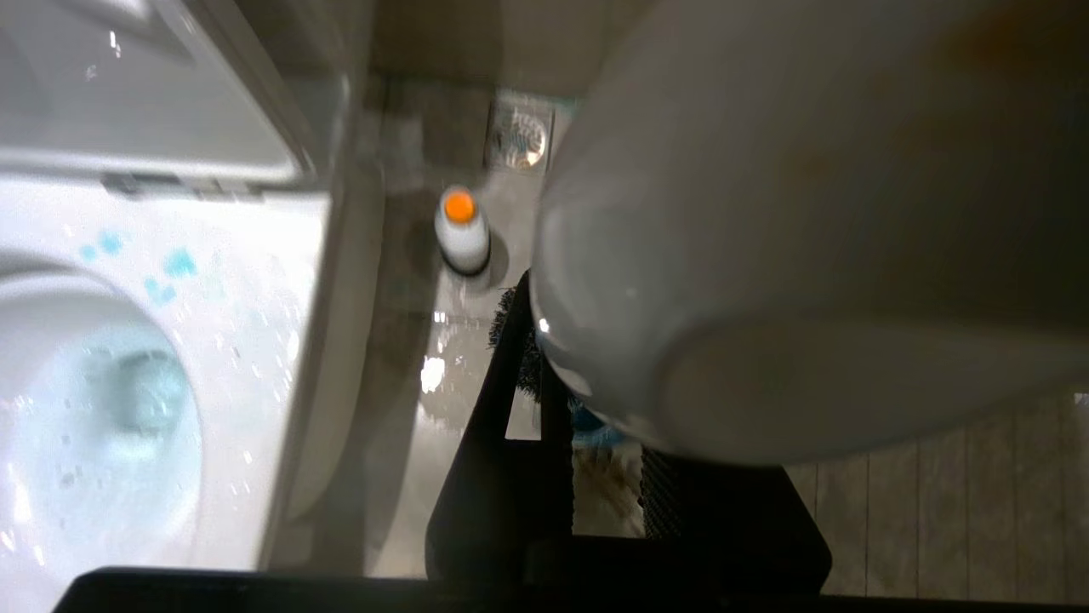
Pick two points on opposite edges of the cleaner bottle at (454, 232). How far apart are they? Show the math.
Physical span ≈ 5.7 cm
Edge pixels: (436, 238), (487, 223)
Span in pixels = √((487 − 436)² + (238 − 223)²) = 53 px
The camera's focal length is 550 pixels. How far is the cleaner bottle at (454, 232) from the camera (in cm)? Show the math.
Depth = focal length × physical span / span in pixels = 550 × 5.7 / 53 = 59.2 cm
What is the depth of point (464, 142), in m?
0.856
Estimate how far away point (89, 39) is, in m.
0.238
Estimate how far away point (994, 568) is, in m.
0.828
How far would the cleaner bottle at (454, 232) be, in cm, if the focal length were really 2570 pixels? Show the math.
Depth = focal length × physical span / span in pixels = 2570 × 5.7 / 53 = 276.4 cm
